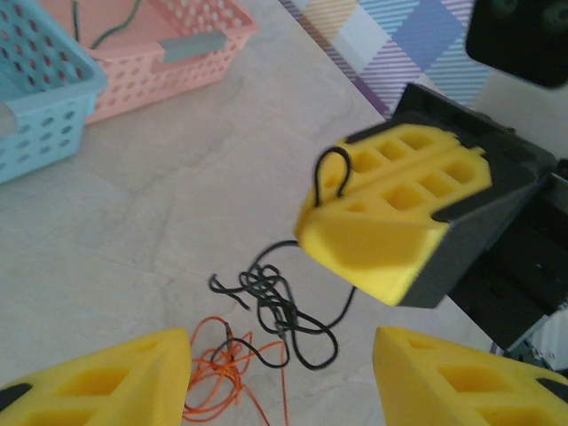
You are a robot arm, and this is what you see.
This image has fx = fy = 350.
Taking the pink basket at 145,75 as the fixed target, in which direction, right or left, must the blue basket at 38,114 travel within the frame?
Right

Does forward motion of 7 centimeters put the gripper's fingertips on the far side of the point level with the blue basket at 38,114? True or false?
False

